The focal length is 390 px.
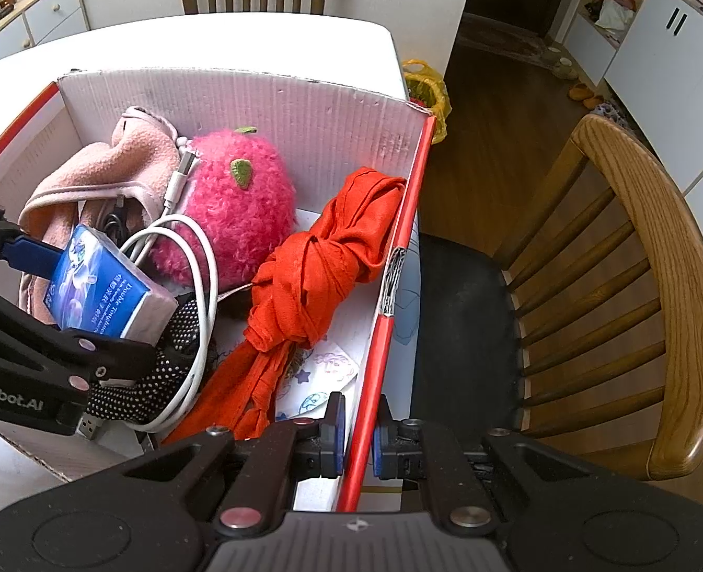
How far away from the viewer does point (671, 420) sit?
22.0 cm

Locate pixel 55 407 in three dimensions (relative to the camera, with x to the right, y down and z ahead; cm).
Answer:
(-9.7, 3.8, 9.5)

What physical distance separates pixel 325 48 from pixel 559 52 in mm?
2327

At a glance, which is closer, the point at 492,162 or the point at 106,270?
the point at 106,270

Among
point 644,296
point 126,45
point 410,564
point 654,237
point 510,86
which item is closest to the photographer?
point 410,564

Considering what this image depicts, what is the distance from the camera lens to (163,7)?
0.861 meters

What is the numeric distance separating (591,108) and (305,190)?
2.181 metres

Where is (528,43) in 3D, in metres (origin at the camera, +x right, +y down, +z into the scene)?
(1.112, -1.566, 1.947)

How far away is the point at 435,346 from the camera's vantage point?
532 millimetres

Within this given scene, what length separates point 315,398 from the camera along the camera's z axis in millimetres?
203

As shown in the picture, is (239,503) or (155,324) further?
(155,324)

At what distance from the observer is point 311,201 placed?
246 mm

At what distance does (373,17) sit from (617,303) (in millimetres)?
1139

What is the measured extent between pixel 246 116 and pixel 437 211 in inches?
41.89

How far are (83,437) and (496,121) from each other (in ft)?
5.677

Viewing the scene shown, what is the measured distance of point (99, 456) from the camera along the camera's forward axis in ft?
0.533

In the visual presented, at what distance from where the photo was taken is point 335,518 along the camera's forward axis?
0.052m

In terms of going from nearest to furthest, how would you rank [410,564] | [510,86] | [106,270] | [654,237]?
[410,564], [106,270], [654,237], [510,86]

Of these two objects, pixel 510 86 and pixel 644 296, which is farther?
pixel 510 86

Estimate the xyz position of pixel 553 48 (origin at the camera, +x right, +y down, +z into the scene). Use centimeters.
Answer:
(126.5, -153.2, 189.1)

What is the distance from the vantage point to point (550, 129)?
1.542 metres

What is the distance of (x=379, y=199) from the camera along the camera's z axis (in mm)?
193

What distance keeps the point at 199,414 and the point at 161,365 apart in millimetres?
30
